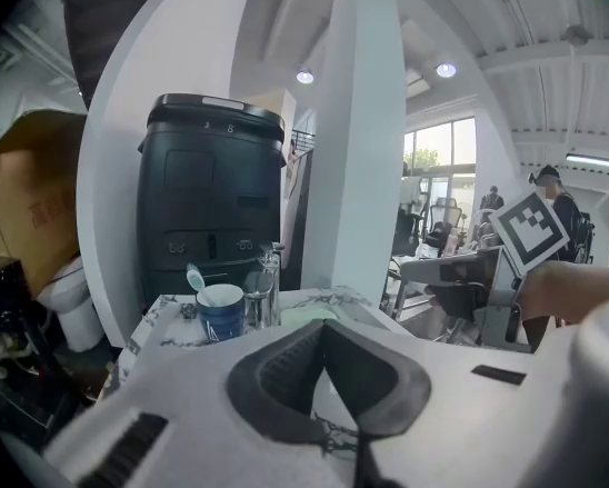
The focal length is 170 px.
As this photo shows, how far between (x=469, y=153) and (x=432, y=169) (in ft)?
3.95

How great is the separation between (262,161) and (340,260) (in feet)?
1.48

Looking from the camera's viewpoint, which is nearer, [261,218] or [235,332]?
[235,332]

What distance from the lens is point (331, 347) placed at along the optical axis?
0.300 ft

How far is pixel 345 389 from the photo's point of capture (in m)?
0.08

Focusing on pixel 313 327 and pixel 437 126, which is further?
pixel 437 126

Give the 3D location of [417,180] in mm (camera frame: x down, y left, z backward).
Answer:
(-629, -1107, -1374)

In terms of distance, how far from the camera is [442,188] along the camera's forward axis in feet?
12.55

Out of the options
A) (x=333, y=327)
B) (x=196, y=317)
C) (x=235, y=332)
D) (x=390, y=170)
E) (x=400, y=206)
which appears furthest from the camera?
(x=400, y=206)

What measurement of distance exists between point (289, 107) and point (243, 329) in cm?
196.7

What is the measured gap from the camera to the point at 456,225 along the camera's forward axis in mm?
1910

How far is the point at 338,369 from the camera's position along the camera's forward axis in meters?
0.08

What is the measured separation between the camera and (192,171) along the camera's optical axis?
0.46 m

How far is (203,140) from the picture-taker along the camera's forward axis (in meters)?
0.45

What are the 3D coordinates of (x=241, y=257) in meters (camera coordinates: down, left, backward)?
(0.049, 0.231, -0.603)

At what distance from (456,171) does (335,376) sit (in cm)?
574.5

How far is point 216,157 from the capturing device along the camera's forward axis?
48.2 centimetres

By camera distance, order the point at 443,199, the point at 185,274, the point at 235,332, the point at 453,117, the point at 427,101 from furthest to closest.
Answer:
the point at 427,101 → the point at 453,117 → the point at 443,199 → the point at 185,274 → the point at 235,332

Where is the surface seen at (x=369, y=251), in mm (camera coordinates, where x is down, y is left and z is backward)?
(23, -181, -446)

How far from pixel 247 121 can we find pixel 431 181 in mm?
5666

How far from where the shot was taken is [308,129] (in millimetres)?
5052

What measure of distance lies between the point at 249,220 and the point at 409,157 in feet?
20.39
